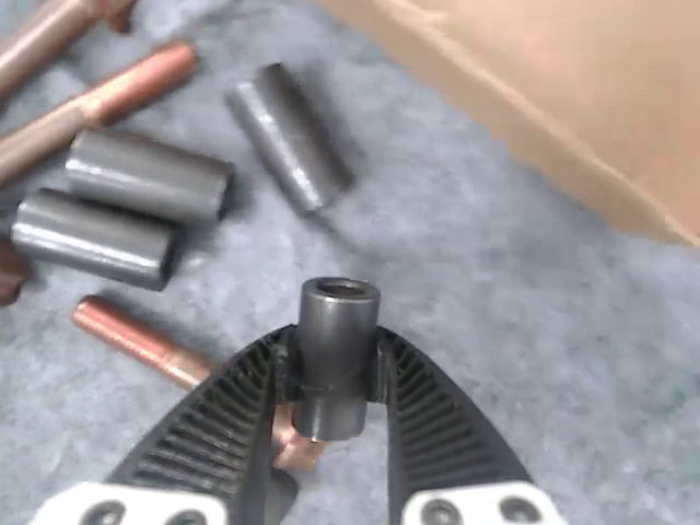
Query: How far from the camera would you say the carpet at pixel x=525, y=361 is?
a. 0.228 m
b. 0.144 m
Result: b
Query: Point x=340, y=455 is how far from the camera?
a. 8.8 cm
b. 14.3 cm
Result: b
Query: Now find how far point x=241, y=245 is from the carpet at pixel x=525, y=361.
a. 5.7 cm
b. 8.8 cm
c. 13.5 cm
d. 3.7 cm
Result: b
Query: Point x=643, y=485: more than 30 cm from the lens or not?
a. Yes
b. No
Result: b
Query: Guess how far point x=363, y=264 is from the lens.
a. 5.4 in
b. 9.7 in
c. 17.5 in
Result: a
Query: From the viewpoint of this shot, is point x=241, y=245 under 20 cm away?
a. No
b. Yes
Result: b
